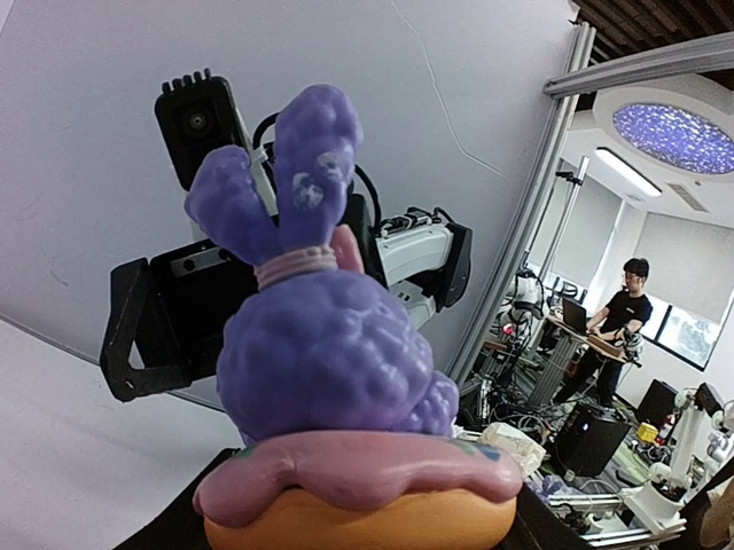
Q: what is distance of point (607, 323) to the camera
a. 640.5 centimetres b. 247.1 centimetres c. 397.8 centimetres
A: b.
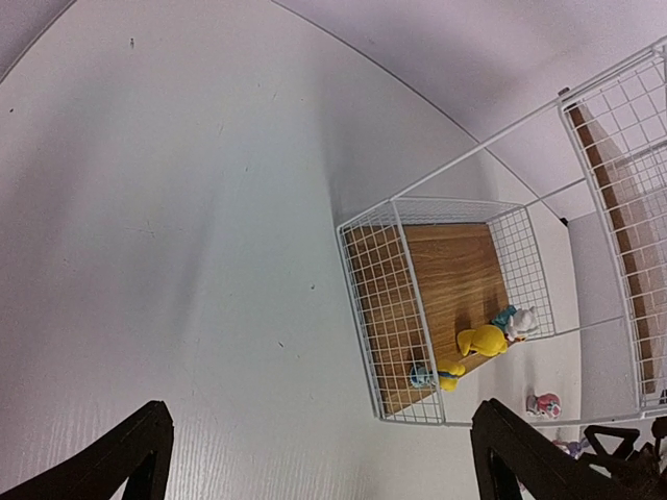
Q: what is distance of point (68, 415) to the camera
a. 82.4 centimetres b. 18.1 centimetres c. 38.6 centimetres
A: b.
